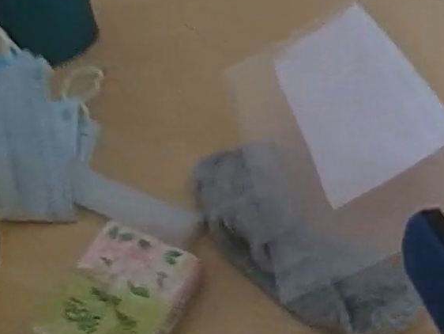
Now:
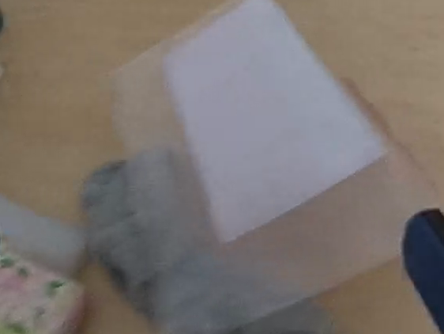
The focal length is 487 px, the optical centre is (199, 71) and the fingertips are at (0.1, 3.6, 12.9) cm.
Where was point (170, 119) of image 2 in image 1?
[281, 110]
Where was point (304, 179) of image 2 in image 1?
[395, 158]
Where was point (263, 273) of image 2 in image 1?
[359, 238]
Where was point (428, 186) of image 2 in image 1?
out of view
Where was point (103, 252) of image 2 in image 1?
[224, 220]
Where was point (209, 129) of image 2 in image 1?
[317, 117]
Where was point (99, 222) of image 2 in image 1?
[214, 199]
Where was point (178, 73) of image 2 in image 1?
[287, 70]
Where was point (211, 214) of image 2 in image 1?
[321, 186]
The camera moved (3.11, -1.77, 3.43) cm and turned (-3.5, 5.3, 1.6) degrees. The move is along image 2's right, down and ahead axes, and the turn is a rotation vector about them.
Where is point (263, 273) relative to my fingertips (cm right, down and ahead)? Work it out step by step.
In image 1: (359, 238)
Lens distortion: noticeable, but triangulation still works here
Corrected for the turn = (359, 238) rotated by (3.5, -5.3, -1.6) degrees = (312, 198)
Parallax in y = 198 - 273 = -75 px
Pixels from centre = 198 - 71 = 127 px
Depth = (focal length * move down - pixels from centre * move ahead) / parallax = (487 * (-1.77) - 127 * 3.43) / (-75) = (-861.99 - 435.61) / (-75) = -1297.6 / (-75) = 17.3 cm
Right of the camera ≈ 2.4 cm
Down from the camera ≈ 7.7 cm
Offset = (right, down, depth) - fingertips = (2.4, 7.7, 17.3) - (0.1, 3.6, 12.9) = (2.3, 4.1, 4.4) cm
Would closing now pinch that exact spot? no
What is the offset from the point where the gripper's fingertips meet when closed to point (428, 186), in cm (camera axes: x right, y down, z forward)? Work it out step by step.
In image 1: out of view, so can't triangulate
Depth ≈ 22.2 cm
Right of the camera ≈ 11.6 cm
Down from the camera ≈ 5.8 cm
Offset = (right, down, depth) - fingertips = (11.6, 5.8, 22.2) - (0.1, 3.6, 12.9) = (11.5, 2.2, 9.3) cm
Would closing now pinch that exact spot? no
